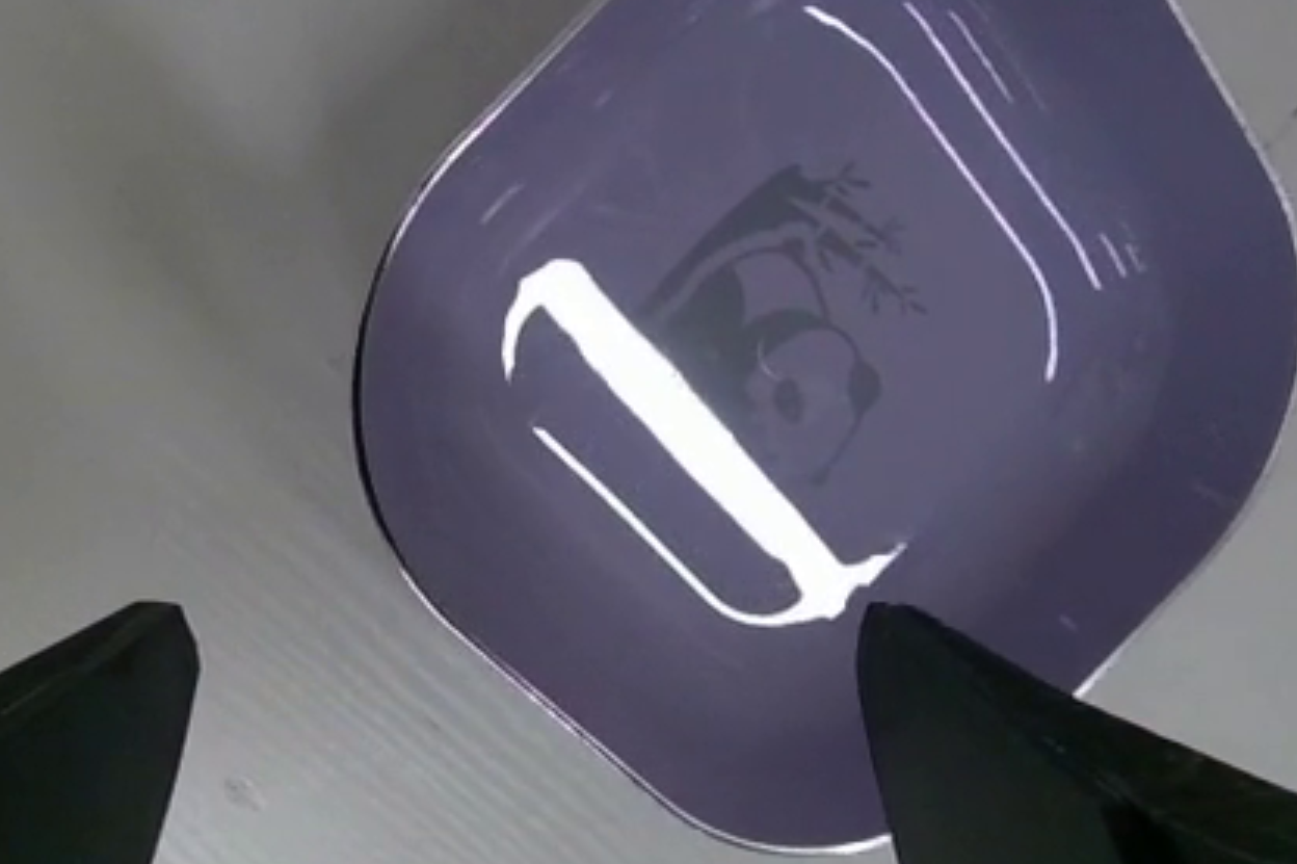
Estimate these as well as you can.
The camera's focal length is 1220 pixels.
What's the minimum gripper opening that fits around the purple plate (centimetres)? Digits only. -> 14.6
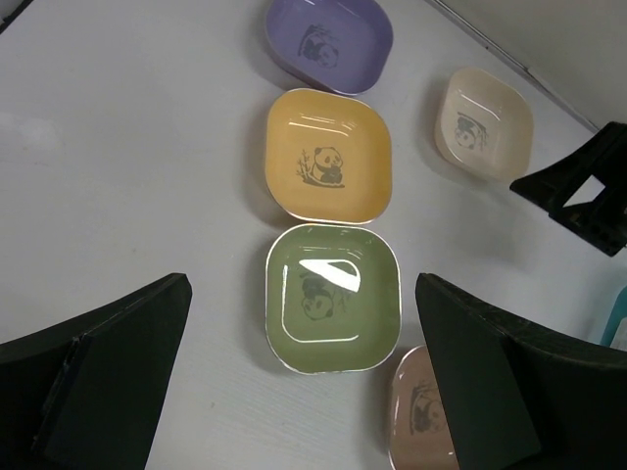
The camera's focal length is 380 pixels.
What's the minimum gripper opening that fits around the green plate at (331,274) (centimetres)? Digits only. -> 13.9
